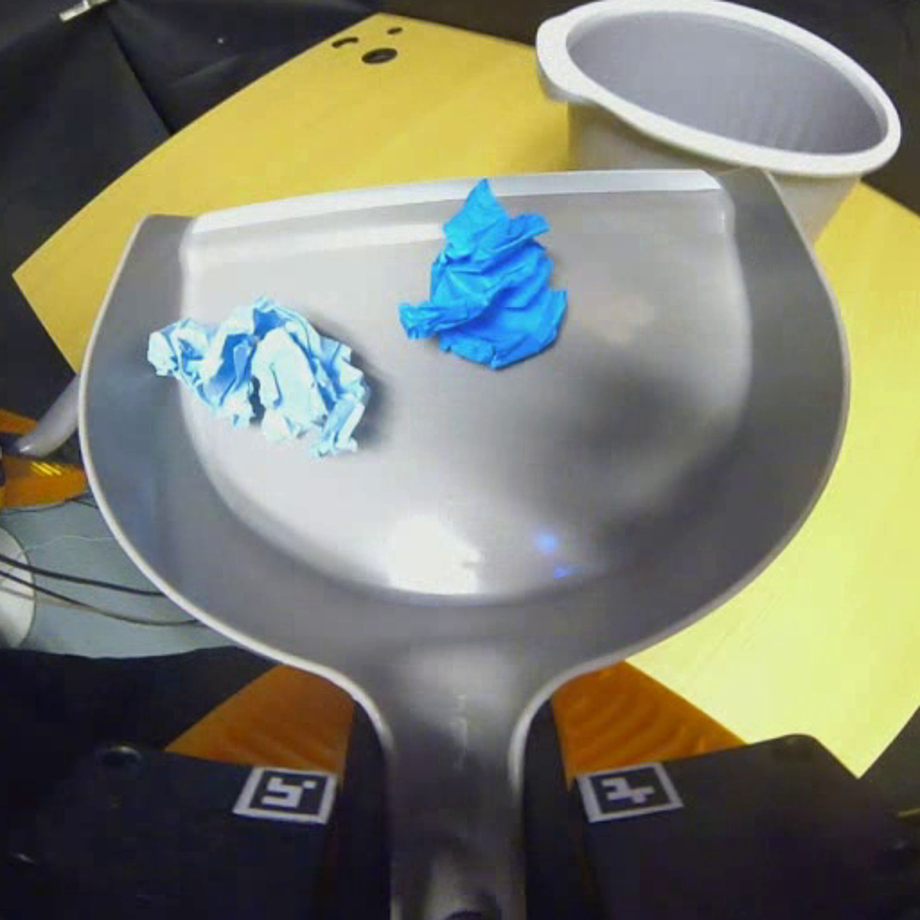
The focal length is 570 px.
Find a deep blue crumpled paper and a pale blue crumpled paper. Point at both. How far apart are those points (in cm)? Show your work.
Deep blue crumpled paper: pixel (489, 281), depth ≈ 16.6 cm
Pale blue crumpled paper: pixel (263, 372), depth ≈ 16.7 cm
Offset across the image ≈ 7.4 cm
Depth offset = 16.7 - 16.6 = 0.1 cm
Distance = √(offset across the image² + depth offset²) = √(7.4² + 0.1²) = 7.4 cm
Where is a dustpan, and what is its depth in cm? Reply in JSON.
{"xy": [466, 437], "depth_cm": 16.3}
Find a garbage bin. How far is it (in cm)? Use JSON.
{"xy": [719, 92], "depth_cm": 32.4}
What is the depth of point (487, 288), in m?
0.165
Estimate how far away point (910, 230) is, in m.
0.389
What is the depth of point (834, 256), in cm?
39.2
